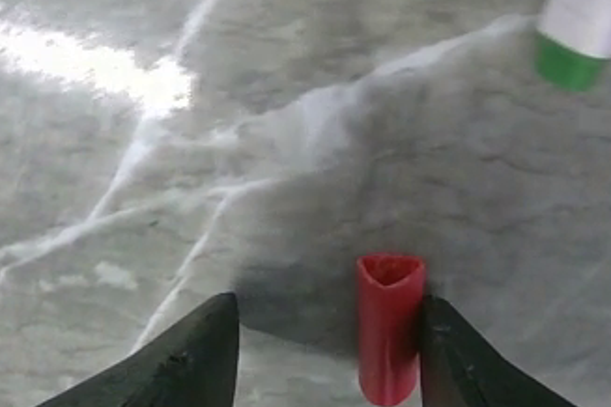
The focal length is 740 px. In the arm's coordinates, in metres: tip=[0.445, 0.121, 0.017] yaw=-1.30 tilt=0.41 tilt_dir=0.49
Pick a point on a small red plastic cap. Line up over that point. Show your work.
Small red plastic cap: at (393, 280)
Going straight down, the gripper lands at: (325, 306)
Gap right in the picture ≈ 0.014 m
Gap up in the picture ≈ 0.009 m
Picture right, in the arm's axes = (cos(yaw), sin(yaw)) = (cos(-1.30), sin(-1.30)) = (0.267, -0.964)
Picture up, in the arm's axes = (-sin(yaw), cos(yaw)) = (0.964, 0.267)
Move = gap right * picture right + gap up * picture up = 0.014 * (0.267, -0.964) + 0.009 * (0.964, 0.267) = (0.012, -0.011) m
Target = tip + move = (0.445, 0.121) + (0.012, -0.011) = (0.457, 0.110) m
Distance to move = sqrt(0.012^2 + (-0.011)^2) = 0.016 m
Already lined up (within 0.02 m)? 0.016 < 0.02, so yes
